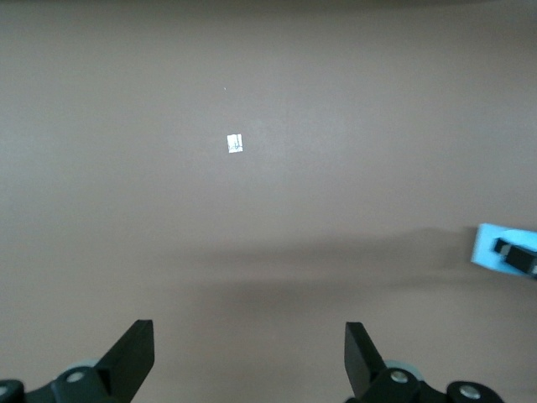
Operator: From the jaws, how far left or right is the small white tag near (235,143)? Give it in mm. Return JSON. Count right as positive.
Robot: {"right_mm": -51}
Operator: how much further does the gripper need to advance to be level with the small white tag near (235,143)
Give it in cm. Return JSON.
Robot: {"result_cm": 39.6}
